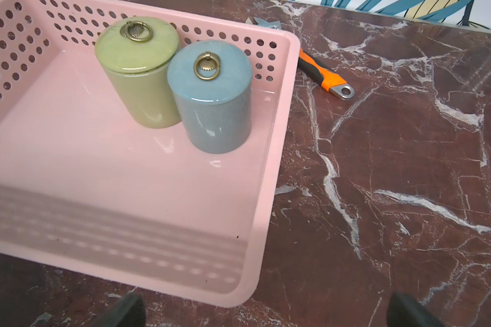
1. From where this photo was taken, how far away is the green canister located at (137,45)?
0.242 m
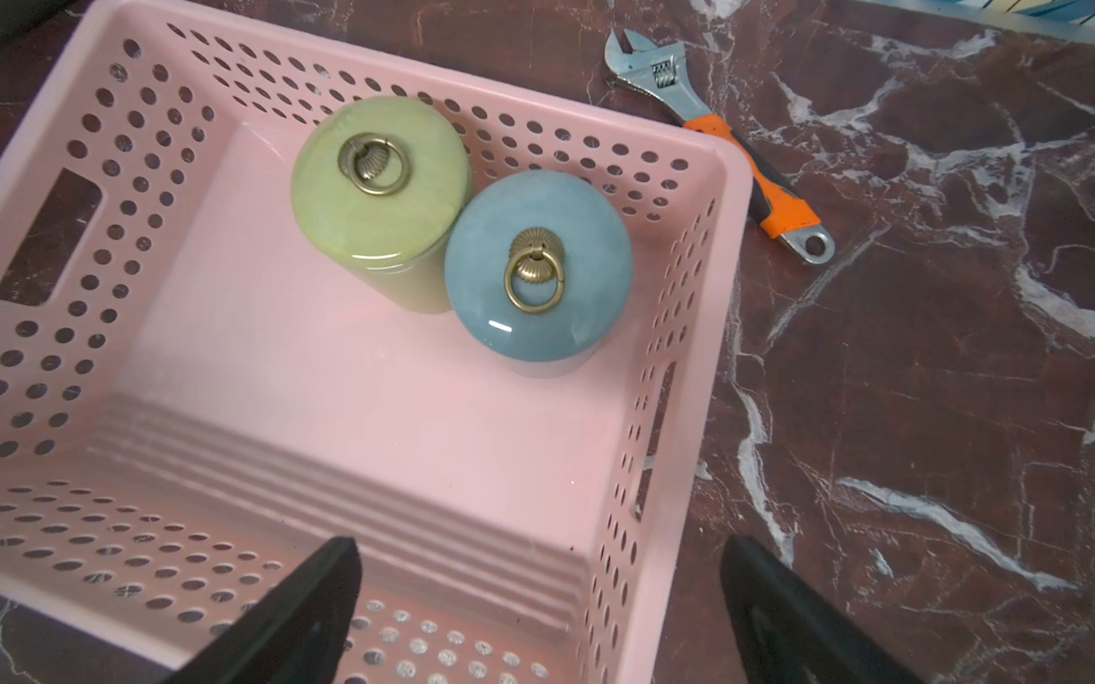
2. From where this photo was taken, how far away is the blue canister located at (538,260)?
0.150 m
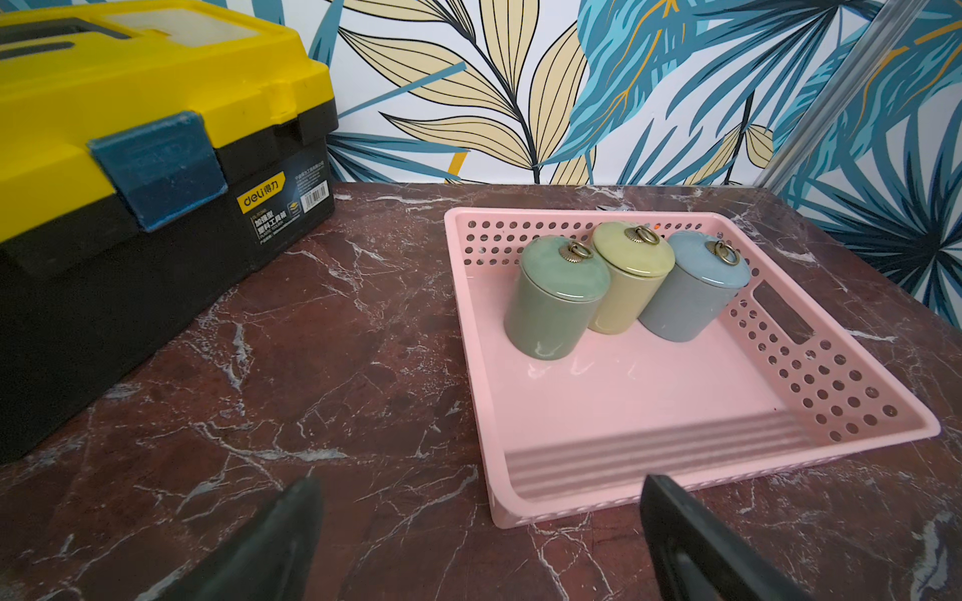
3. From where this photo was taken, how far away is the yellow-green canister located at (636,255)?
0.309 m
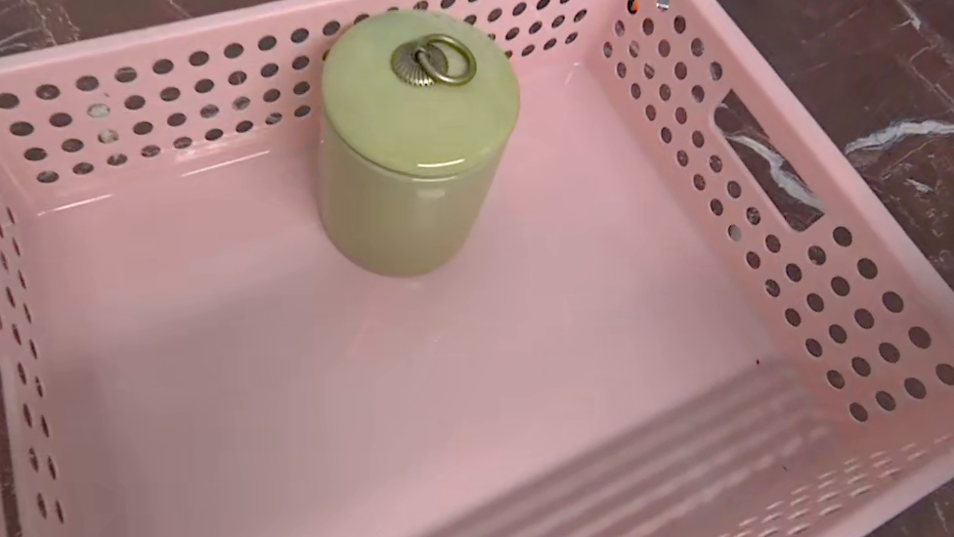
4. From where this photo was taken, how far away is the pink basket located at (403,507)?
0.266 m
